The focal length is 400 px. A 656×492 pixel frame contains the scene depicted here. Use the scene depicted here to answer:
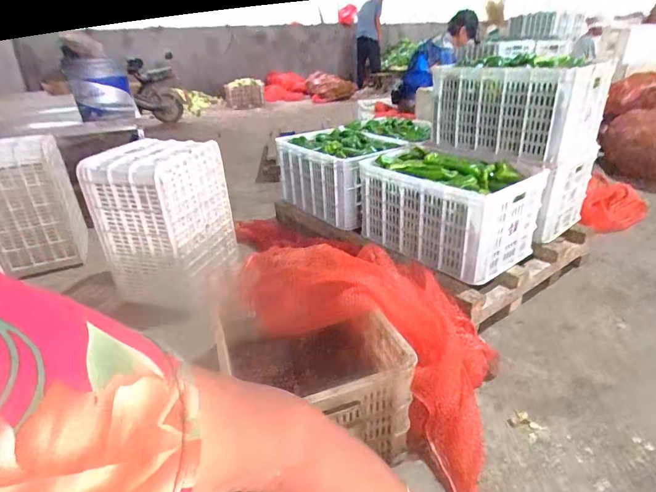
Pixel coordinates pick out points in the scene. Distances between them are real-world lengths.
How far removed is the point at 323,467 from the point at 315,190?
143.8 centimetres

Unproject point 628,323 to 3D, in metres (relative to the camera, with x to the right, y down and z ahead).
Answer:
(0.893, 0.232, 1.187)

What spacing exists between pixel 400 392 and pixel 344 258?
38.7 cm

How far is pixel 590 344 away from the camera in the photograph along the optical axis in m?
1.120

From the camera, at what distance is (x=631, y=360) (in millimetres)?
1061

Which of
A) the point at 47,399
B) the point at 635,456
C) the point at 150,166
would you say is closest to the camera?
the point at 47,399

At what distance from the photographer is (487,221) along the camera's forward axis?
1109mm

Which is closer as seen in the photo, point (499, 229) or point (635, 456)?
point (635, 456)

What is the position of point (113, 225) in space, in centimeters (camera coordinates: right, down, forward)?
(-64.7, -6.2, 120.3)

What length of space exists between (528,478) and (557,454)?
0.096m

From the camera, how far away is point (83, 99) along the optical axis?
146.6 centimetres

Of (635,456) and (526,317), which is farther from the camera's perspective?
(526,317)

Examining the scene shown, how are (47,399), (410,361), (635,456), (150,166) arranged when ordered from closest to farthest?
(47,399) → (410,361) → (635,456) → (150,166)

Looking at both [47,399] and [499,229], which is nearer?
[47,399]

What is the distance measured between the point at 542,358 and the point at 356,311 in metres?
0.568

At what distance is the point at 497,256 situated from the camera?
1.204 m

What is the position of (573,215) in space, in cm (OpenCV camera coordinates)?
(90.1, -11.2, 146.4)

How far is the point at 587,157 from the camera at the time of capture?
1388mm

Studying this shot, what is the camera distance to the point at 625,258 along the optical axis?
57.46 inches

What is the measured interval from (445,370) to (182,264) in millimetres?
837

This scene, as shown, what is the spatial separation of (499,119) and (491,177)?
28.6 centimetres

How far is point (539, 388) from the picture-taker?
1.010 m

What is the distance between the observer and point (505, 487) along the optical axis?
79.7 cm
